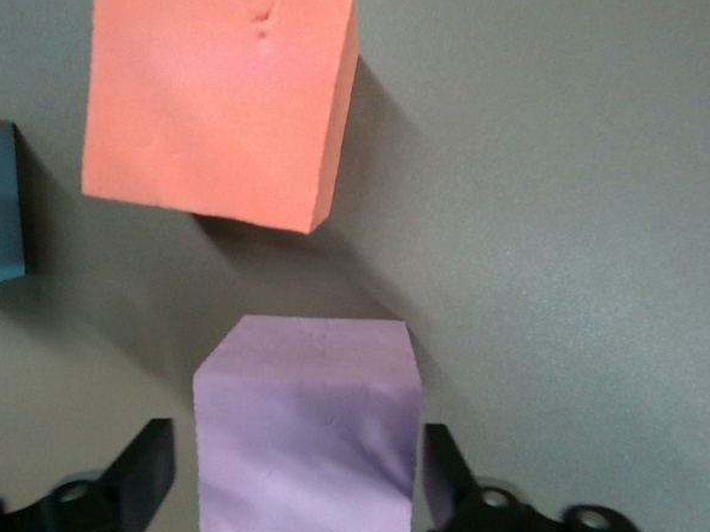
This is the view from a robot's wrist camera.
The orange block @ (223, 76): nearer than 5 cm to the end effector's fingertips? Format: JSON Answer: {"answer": false}
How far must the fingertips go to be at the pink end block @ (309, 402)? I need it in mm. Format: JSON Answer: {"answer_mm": 47}
